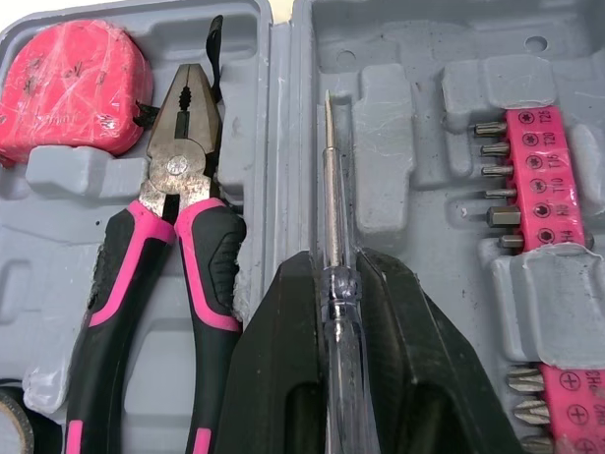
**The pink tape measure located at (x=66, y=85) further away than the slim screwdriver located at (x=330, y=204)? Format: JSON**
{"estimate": true}

